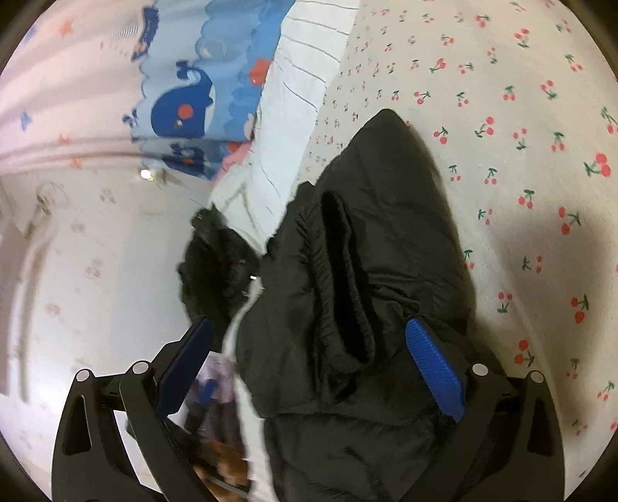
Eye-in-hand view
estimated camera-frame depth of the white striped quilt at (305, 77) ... 36 centimeters
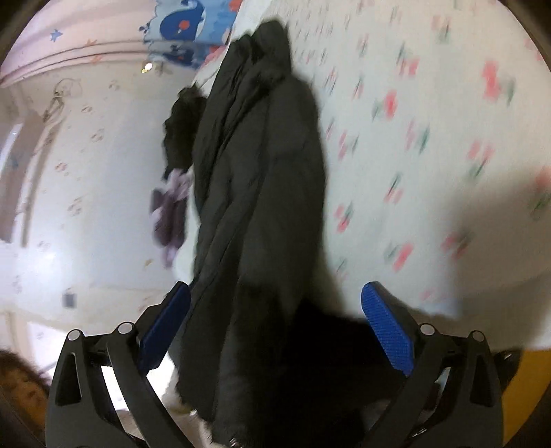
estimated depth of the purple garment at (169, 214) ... 77 centimeters
